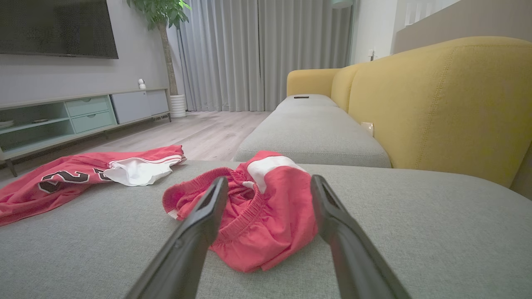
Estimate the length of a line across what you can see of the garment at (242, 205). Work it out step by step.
Real size ≈ 13.9 cm
Opposite edges: (227, 168), (268, 269)
Size in pixels = √((268 − 227)² + (269 − 168)²) = 109 px
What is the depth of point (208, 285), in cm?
21.4
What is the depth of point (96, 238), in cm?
28.0
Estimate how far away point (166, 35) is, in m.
3.122
